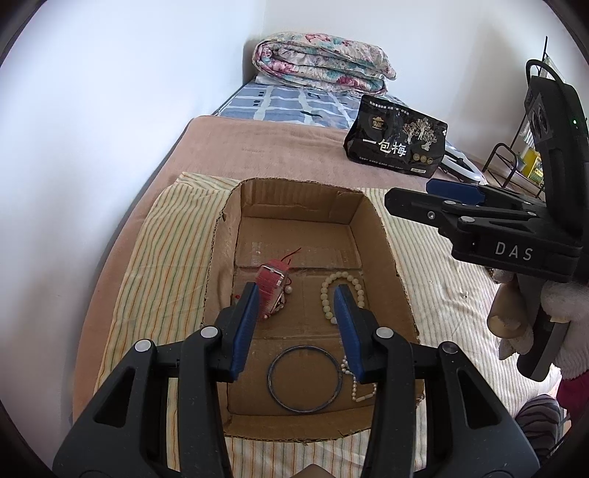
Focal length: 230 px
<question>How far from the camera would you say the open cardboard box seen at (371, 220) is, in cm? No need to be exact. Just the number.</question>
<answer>26</answer>
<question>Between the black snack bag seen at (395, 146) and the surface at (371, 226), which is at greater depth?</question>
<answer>black snack bag seen at (395, 146)</answer>
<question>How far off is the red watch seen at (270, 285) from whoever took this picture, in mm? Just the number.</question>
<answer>185</answer>
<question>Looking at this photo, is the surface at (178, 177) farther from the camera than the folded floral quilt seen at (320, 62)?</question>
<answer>no</answer>
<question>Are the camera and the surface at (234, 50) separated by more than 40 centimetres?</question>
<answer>yes</answer>
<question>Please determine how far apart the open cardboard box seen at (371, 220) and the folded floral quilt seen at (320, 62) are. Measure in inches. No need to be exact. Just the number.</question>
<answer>41</answer>
